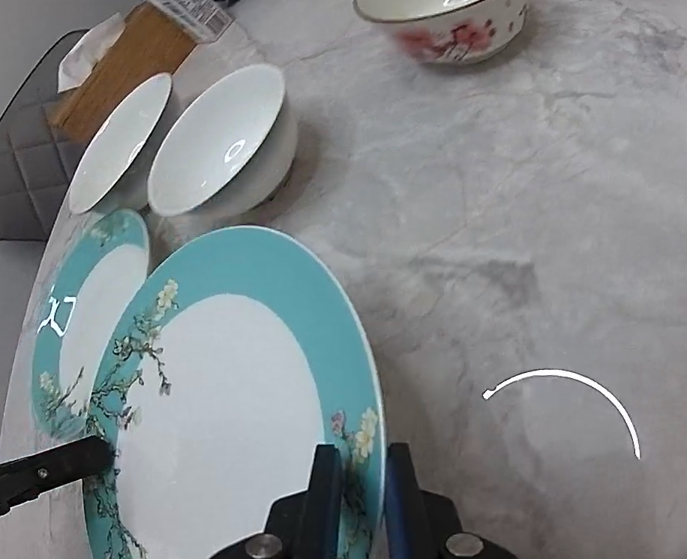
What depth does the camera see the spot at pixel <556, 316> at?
18.9 centimeters.

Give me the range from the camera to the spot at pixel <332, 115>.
32.4 centimeters.

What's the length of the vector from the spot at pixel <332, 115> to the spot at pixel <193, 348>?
20.9 centimeters.

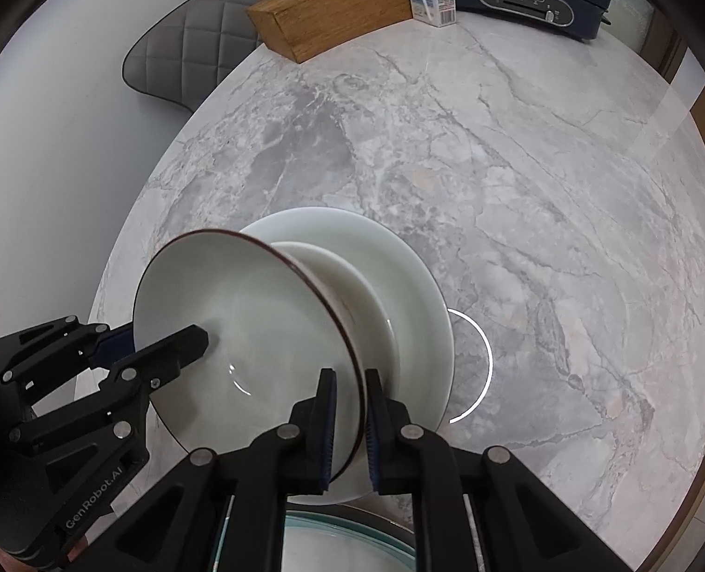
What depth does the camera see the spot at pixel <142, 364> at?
9.4 centimeters.

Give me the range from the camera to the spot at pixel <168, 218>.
26.9 centimeters.

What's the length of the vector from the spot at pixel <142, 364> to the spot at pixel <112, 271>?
30.4 centimeters.

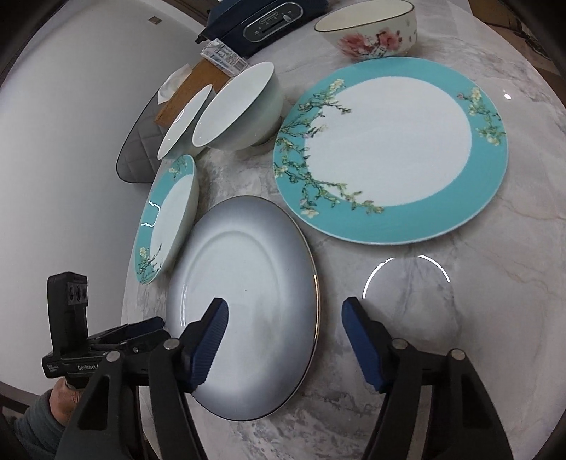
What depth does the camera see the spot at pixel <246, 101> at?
22.0 centimeters.

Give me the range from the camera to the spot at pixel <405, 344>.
7.0 centimeters.

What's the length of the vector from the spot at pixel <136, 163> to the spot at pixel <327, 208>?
90.1 centimeters.

